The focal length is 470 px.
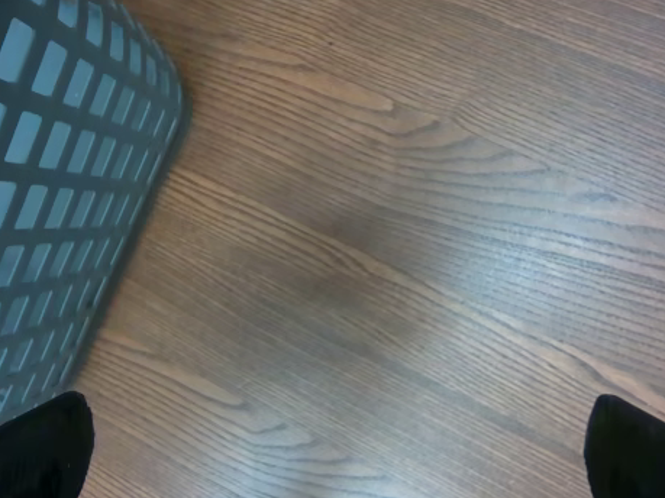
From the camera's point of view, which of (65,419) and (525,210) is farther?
(525,210)

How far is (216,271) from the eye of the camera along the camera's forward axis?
412 mm

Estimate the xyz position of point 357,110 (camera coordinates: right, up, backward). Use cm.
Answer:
(2.0, 11.4, -39.0)

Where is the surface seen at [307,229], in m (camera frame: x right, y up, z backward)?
(-0.021, 0.016, -0.398)

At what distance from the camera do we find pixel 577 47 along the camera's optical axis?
0.36 m

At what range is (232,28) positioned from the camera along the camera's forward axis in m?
0.41

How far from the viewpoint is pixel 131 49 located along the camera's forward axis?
288mm

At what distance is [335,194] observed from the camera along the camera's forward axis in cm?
39.4

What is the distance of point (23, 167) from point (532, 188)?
34.3cm

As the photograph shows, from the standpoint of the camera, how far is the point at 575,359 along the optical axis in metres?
0.36

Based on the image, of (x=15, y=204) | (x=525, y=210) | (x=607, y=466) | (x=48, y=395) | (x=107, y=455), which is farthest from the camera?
(x=107, y=455)

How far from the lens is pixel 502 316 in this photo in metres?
0.37

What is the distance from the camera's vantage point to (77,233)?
330mm

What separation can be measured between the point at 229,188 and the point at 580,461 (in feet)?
1.18

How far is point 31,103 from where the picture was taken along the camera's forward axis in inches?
9.30

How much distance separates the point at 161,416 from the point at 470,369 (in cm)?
27.5

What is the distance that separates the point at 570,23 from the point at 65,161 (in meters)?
0.37

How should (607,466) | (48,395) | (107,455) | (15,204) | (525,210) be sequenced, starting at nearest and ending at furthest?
(607,466)
(15,204)
(525,210)
(48,395)
(107,455)

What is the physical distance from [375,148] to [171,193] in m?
0.18

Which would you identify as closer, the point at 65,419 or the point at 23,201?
the point at 65,419

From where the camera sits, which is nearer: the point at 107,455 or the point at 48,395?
the point at 48,395

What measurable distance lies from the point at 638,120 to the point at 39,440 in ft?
1.37

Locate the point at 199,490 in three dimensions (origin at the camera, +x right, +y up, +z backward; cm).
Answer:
(-12.0, -21.8, -41.9)
